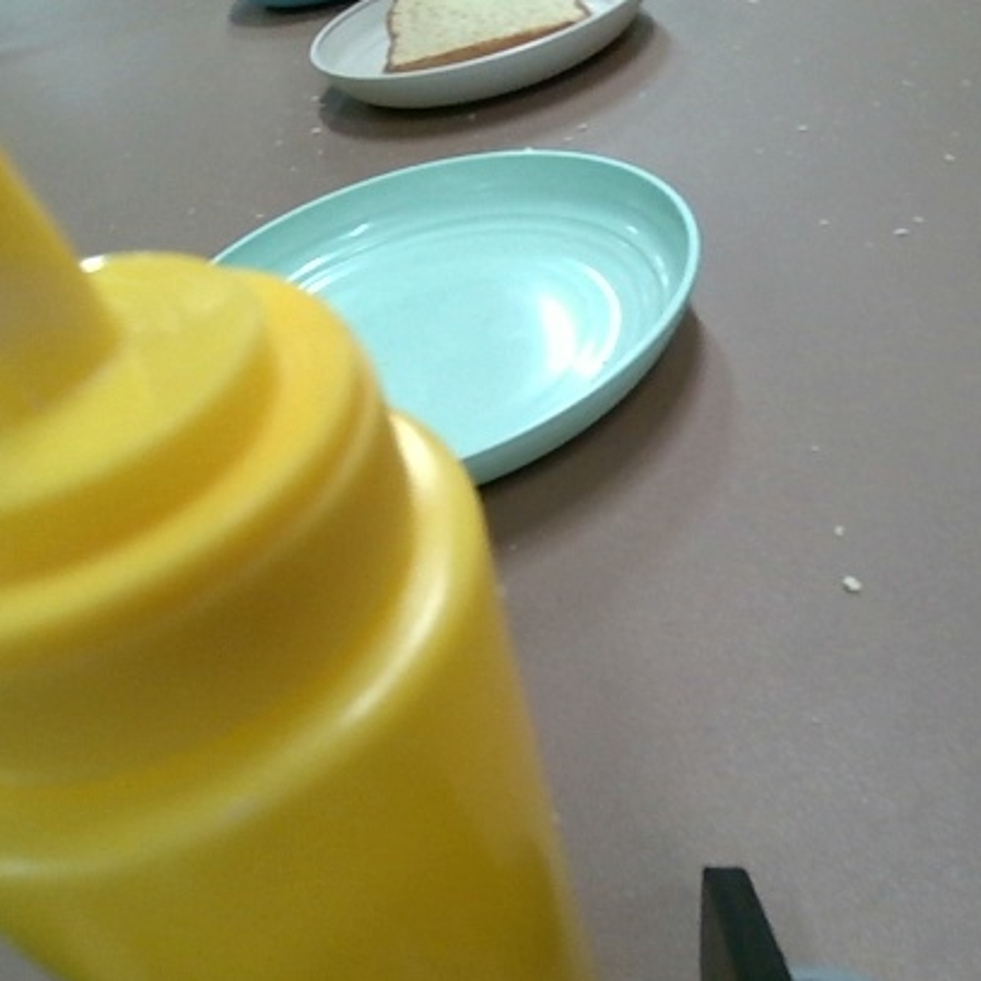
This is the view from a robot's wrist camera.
- Could you work out how far sideways the hand must move to line up with the yellow squeeze bottle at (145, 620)?
- 1.4 cm to the left
- Suppose you drive the end effector forward by 10 cm. Would you still come up short of the mint-green plate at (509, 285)?
A: Yes B: No
- A: Yes
- What's the camera depth reading for the yellow squeeze bottle?
A: 3.3 cm B: 5.3 cm
- B: 5.3 cm
